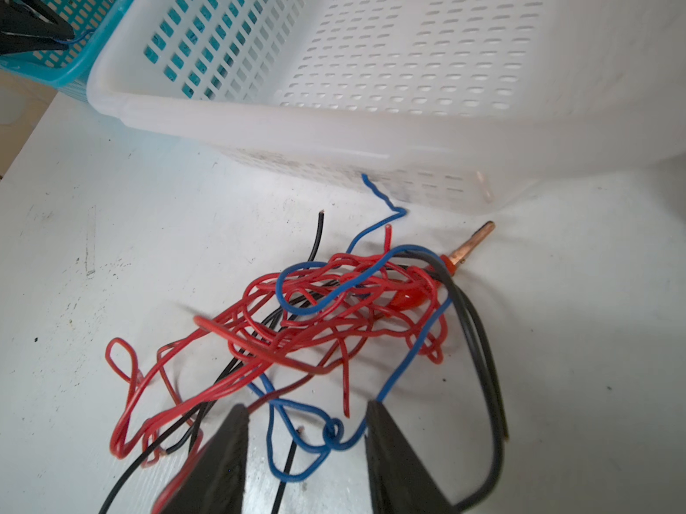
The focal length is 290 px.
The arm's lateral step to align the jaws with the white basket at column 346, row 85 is 3.5 centimeters to the right.
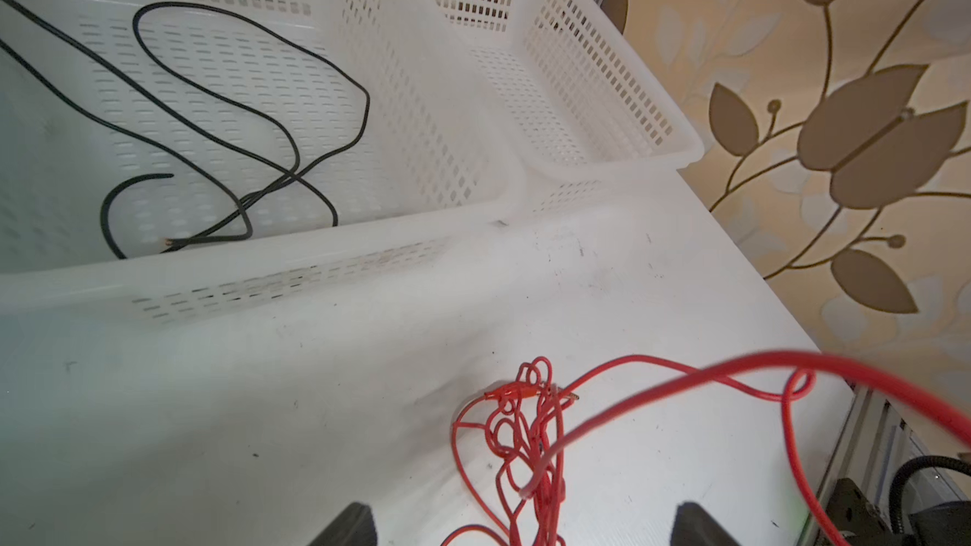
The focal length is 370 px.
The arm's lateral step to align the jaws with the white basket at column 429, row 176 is 7.7 centimeters to the left.
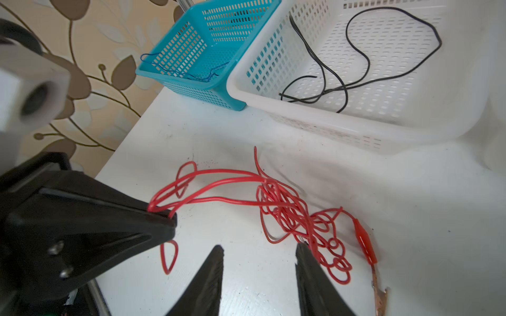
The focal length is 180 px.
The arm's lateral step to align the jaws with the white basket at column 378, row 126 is 10.0 centimeters to the right.
